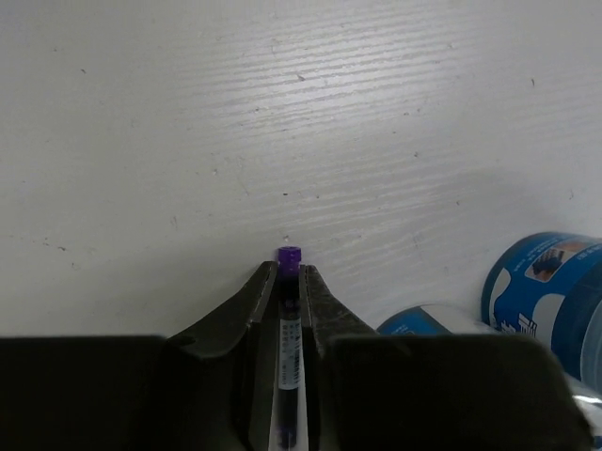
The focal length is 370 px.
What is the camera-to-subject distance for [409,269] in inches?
6.21

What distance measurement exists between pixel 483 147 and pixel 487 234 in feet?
0.123

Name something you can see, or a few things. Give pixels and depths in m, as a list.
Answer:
- purple-tipped pen (289, 329): 0.146 m

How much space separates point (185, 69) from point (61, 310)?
0.340 feet

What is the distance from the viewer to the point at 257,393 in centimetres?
8.8

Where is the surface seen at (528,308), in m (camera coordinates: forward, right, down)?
(0.137, 0.085, 0.029)

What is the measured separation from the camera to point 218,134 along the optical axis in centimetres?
14.1

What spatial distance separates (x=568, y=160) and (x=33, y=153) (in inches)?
8.57

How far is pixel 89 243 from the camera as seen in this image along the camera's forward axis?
0.139 meters

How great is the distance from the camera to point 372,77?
14.5 centimetres

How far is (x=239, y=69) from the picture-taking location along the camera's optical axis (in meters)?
0.139

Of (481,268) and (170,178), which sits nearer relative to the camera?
(170,178)

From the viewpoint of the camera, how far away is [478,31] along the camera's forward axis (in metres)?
0.149

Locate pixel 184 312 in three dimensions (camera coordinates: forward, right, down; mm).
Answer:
(147, -48, 33)

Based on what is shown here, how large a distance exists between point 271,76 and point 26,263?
0.117 metres

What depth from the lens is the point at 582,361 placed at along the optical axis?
11.2 cm
